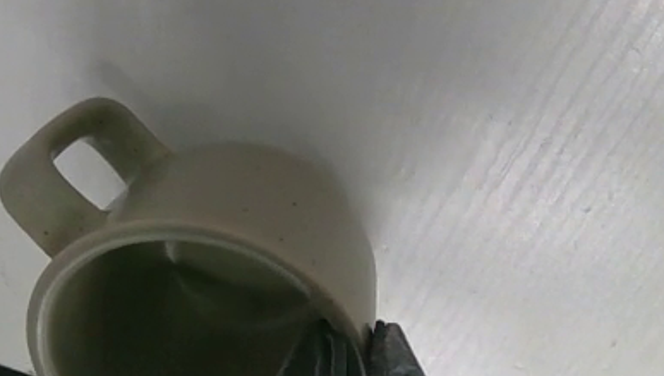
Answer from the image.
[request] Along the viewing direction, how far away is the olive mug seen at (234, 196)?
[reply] 13.6 centimeters
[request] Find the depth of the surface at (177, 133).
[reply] 17.4 centimeters
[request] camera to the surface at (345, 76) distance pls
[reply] 16.3 centimeters
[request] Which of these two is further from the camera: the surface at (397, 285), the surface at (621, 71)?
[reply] The surface at (397, 285)
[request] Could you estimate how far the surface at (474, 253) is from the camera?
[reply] 18.0 centimeters
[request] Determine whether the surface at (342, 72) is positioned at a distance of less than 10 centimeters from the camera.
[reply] No
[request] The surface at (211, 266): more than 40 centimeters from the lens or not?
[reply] No
